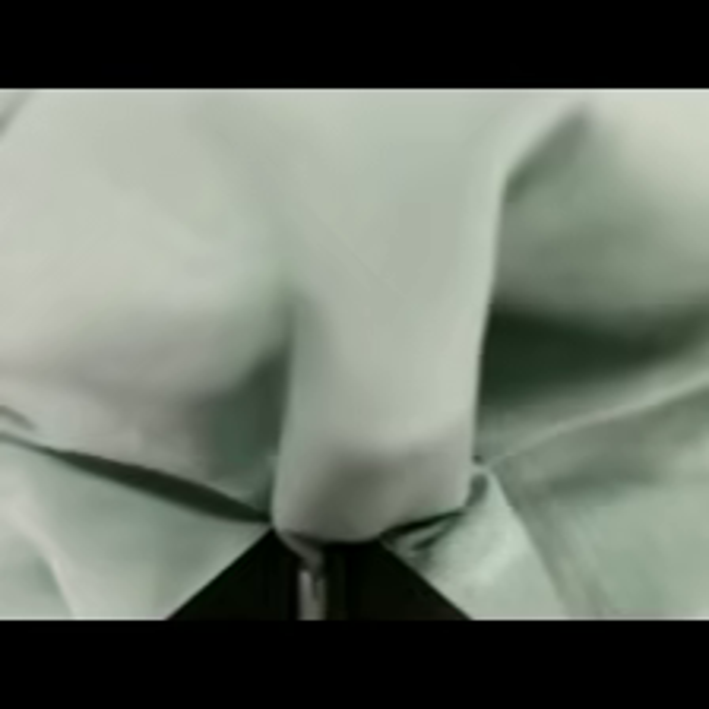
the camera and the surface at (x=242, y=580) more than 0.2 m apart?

no

